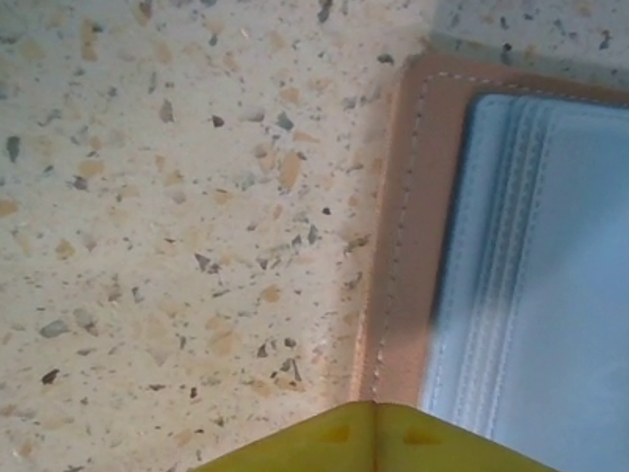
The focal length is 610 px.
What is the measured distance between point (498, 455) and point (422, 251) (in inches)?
1.45

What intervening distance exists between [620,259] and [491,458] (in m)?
0.057

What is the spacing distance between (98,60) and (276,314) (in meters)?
0.046

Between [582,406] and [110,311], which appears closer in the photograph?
[110,311]

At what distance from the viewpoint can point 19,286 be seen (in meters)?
0.083

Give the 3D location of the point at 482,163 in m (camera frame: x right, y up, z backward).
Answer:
(0.027, 0.012, -0.096)

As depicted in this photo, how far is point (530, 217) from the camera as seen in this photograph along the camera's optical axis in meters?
0.100

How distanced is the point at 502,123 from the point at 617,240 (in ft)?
0.114

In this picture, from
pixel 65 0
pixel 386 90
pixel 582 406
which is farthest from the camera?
pixel 582 406

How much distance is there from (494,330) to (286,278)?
0.038m

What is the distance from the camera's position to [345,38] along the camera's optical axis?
0.091 m

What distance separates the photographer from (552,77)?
107mm

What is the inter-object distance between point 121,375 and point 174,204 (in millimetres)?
26

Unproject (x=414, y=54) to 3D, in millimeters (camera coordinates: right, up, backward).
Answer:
(16, 29, -96)

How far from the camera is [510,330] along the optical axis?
0.347 feet

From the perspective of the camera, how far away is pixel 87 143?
0.081m

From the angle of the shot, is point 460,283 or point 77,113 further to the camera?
point 460,283

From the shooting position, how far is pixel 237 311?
0.317ft

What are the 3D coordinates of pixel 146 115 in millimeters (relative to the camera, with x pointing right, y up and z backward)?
(-22, 16, -83)

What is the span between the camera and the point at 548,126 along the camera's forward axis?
0.096 metres

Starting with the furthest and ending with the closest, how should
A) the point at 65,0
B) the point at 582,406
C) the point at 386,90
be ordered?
the point at 582,406 > the point at 386,90 > the point at 65,0

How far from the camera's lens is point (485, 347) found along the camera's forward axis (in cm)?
10.6
